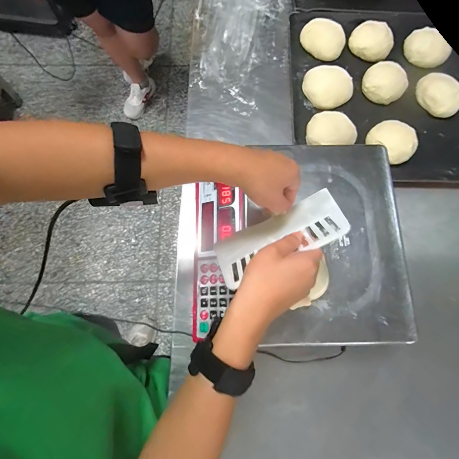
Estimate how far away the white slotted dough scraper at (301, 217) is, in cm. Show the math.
Edges: (220, 269), (340, 208)
Physical size: about 16.4 cm
Size in the image = sqrt((340 - 220)^2 + (269 - 208)^2) = 135 px
Focal length: about 290 px
Depth = focal length * physical size / size in the image = 290 * 16.4 / 135 = 35.2 cm
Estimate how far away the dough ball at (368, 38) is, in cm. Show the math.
Edges: (347, 41), (394, 41)
Physical size: about 10.0 cm
Size in the image = 394 - 347 = 47 px
Depth = focal length * physical size / size in the image = 290 * 10.0 / 47 = 61.7 cm
